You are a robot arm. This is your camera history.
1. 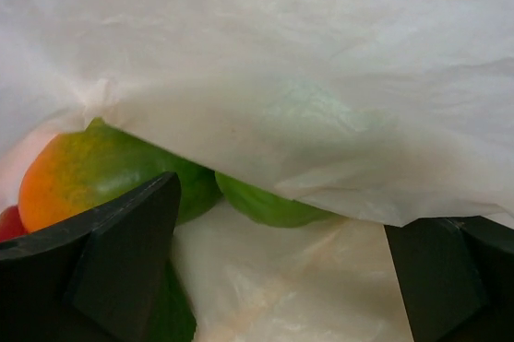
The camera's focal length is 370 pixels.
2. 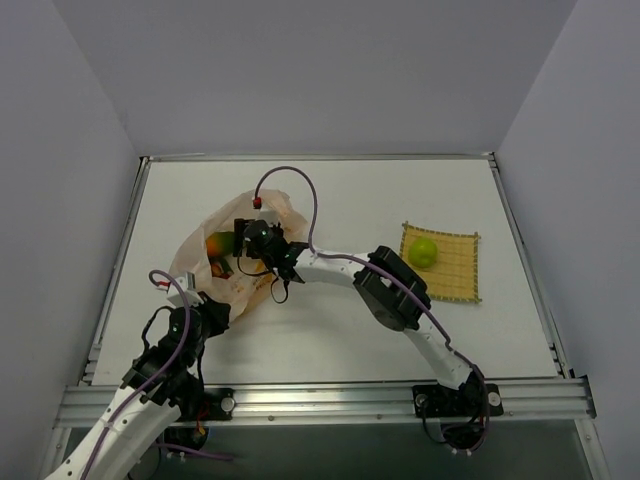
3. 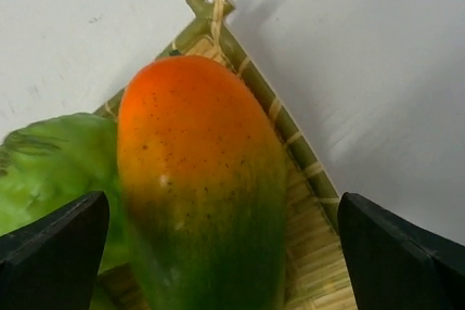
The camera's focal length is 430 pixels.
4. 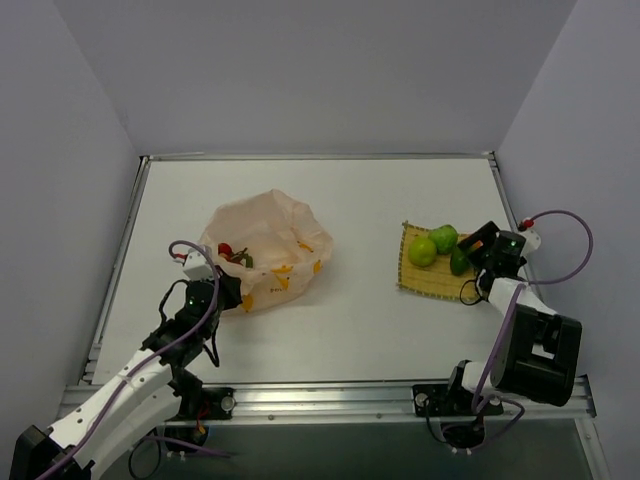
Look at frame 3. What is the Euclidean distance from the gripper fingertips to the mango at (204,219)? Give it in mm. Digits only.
14
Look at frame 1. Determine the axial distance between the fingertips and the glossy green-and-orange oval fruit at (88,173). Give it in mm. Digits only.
8
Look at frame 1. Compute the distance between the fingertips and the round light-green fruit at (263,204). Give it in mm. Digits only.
14
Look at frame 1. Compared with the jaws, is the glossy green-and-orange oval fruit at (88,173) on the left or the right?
left
